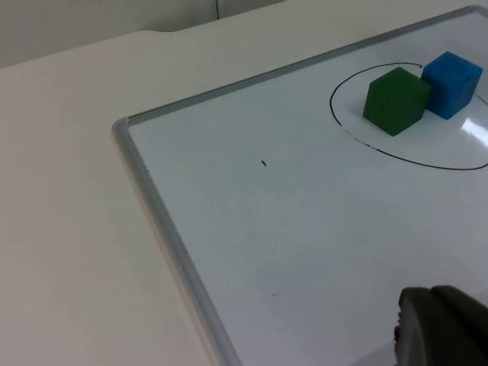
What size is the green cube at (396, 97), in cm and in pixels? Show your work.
Physical span ≈ 6.7 cm
Opposite edges: (380, 127), (410, 74)
Span in pixels = sqrt((410 - 380)^2 + (127 - 74)^2) = 61 px
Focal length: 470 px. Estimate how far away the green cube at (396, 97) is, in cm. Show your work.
Distance = focal length * physical span / span in pixels = 470 * 6.7 / 61 = 51.6 cm
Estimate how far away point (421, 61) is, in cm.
64.6
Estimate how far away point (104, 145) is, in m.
0.554
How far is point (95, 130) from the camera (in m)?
0.571
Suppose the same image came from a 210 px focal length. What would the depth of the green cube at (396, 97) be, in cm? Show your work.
Distance = focal length * physical span / span in pixels = 210 * 6.7 / 61 = 23.1 cm
